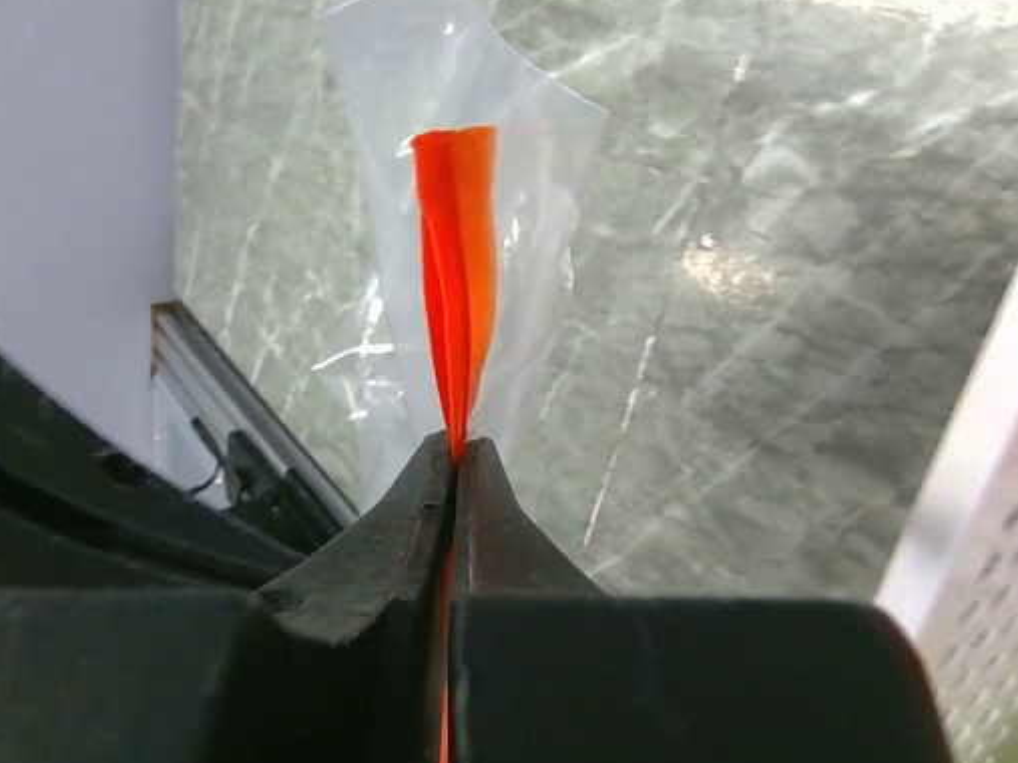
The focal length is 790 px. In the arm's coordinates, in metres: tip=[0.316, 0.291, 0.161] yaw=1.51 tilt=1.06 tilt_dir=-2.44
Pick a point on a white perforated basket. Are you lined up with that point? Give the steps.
White perforated basket: at (1000, 579)
Where the gripper would land if lowered vertically: (850, 359)
Error right in the picture ≈ 0.064 m
Error up in the picture ≈ -0.028 m
Picture right, in the arm's axes = (cos(yaw), sin(yaw)) = (cos(1.51), sin(1.51)) = (0.061, 0.998)
Picture up, in the arm's axes = (-sin(yaw), cos(yaw)) = (-0.998, 0.061)
Move = error right × picture right + error up × picture up = 0.064 × (0.061, 0.998) + (-0.028) × (-0.998, 0.061) = (0.032, 0.062) m
New position = tip + move = (0.316, 0.291) + (0.032, 0.062) = (0.348, 0.353) m
Length of the move = √(0.032² + 0.062²) = 0.070 m
Lined up (within 0.02 m)? 0.070 ≥ 0.02, so no
